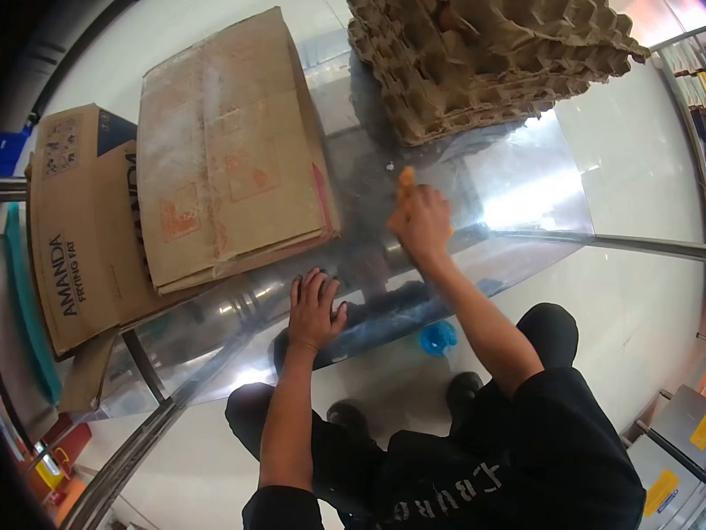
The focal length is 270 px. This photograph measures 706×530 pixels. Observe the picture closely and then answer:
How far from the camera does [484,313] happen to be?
33.0 centimetres

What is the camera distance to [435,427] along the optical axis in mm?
627

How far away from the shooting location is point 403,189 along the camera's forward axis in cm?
42.7

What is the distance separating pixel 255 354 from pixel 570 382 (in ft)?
3.622

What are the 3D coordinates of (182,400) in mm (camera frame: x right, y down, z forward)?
(-450, 340, 531)

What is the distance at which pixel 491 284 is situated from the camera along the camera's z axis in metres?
0.466

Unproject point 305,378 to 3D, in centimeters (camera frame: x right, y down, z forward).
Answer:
(-7.6, 17.3, 38.6)

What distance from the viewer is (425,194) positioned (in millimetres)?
403

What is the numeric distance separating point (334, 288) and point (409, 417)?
449mm

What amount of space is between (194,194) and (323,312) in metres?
0.277

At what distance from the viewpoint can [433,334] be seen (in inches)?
22.50

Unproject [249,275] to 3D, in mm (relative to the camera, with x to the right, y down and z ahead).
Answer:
(-526, 49, 1296)

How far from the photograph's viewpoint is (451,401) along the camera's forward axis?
24.55 inches

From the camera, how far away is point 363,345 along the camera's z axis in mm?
514

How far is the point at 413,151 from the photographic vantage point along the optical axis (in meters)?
0.436
